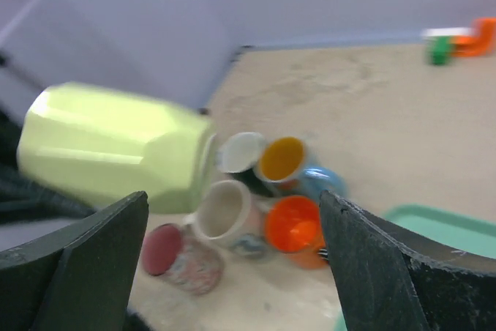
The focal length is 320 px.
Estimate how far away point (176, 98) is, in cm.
88.2
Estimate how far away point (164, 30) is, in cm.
81.2
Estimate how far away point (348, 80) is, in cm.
65.3
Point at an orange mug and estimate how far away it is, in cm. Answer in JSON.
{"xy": [293, 232], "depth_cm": 50.2}
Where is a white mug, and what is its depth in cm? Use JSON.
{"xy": [235, 235], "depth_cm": 43.2}
